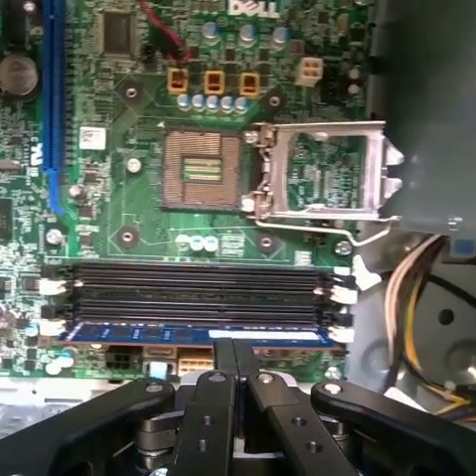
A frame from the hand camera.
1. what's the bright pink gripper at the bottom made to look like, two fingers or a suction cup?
the gripper isn't pink, it's black, and it has jaw-like fingers rather than a suction cup.
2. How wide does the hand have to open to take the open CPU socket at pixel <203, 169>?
4.0 cm
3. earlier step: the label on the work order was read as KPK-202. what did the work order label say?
KPK-202
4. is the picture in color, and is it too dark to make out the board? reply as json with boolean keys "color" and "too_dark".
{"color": true, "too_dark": false}
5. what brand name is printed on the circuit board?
it says dell in white letters near the top of the board.
